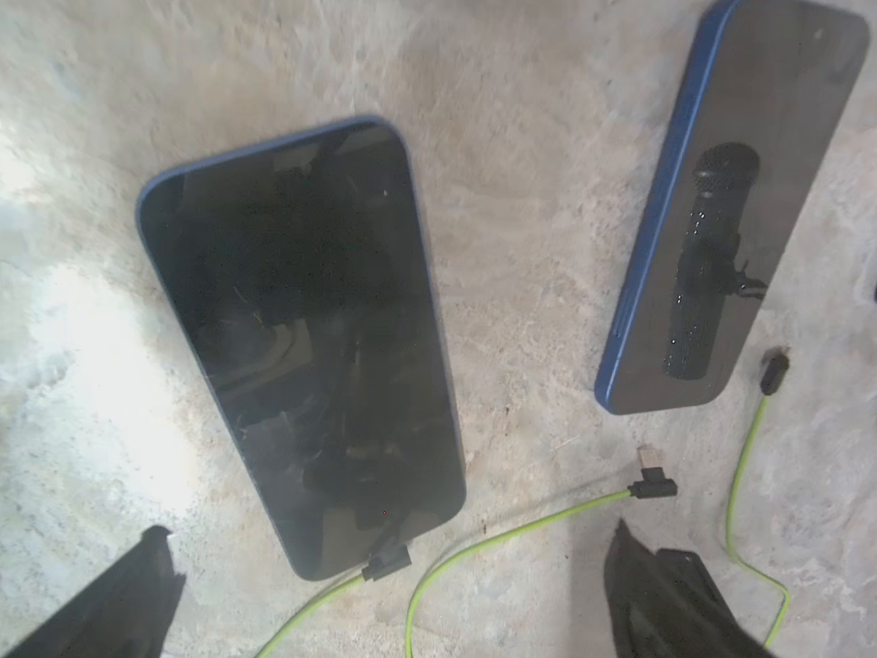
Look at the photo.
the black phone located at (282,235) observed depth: 12.1 centimetres
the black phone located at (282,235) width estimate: 6.9 centimetres
